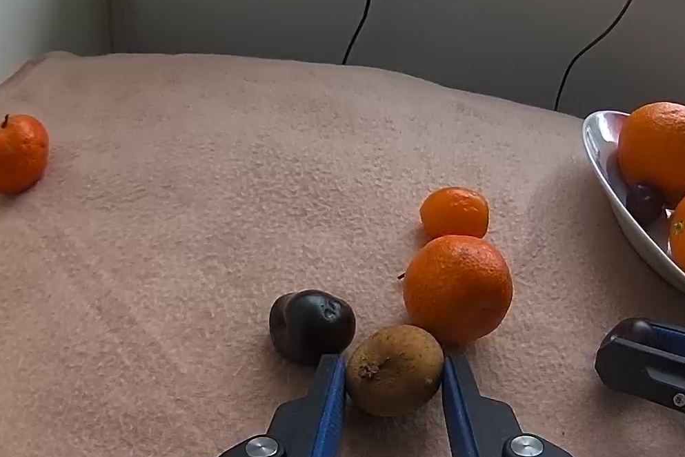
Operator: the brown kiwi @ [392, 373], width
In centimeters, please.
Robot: 2.7 centimeters
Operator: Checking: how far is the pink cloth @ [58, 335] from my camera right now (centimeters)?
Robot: 11.0 centimeters
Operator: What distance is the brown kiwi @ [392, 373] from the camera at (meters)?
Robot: 0.113 meters
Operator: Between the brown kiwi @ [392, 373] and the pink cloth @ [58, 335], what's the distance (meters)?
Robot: 0.114 meters
